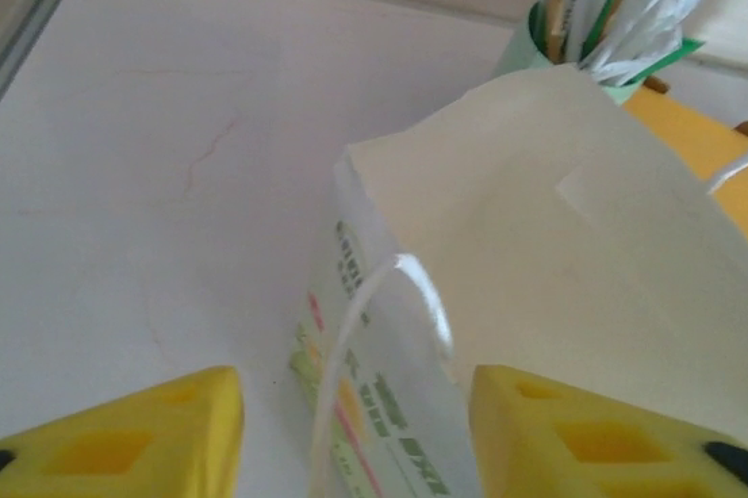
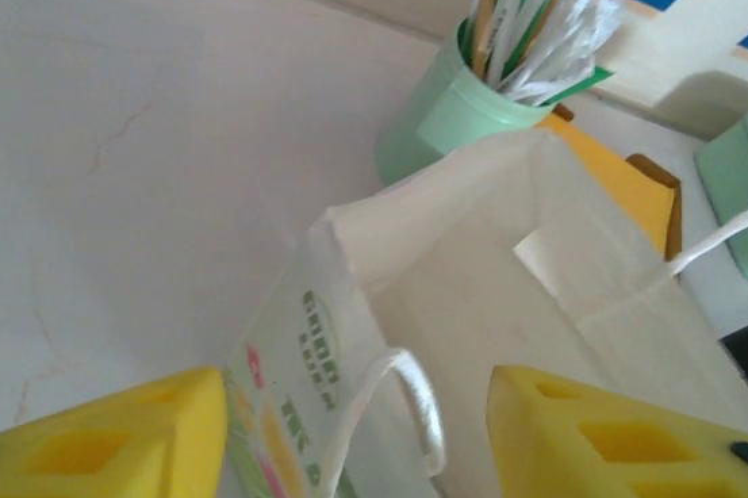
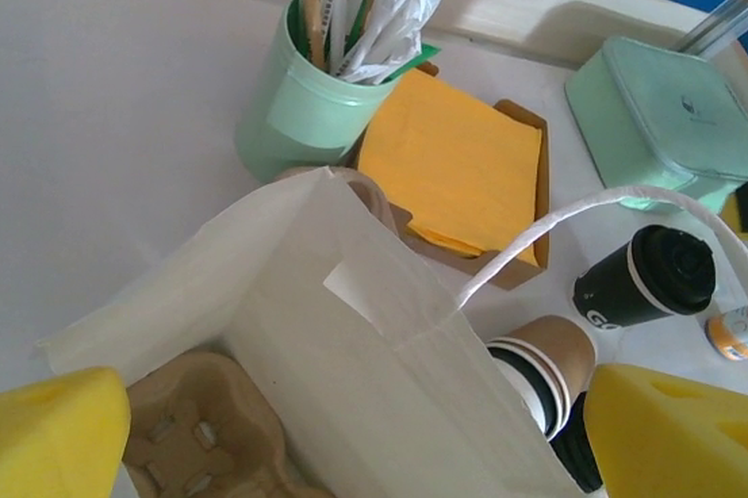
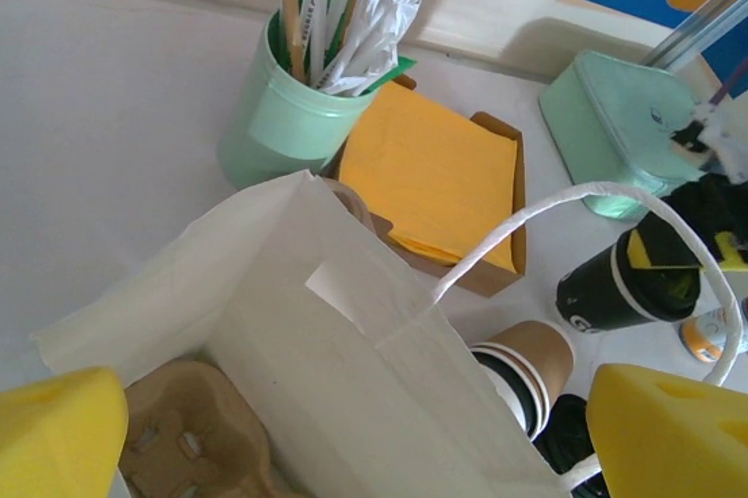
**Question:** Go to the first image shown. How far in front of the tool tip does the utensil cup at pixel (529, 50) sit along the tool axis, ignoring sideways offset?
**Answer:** It's 33.3 centimetres.

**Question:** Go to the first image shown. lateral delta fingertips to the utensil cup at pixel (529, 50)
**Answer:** 13.1 centimetres to the right, more or less.

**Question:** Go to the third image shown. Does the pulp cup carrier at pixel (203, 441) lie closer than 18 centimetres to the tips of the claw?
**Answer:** No.

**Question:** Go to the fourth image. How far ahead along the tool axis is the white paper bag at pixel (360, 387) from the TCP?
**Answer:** About 12.4 centimetres.

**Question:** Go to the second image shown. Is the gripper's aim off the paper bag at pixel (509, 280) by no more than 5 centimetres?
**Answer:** No.

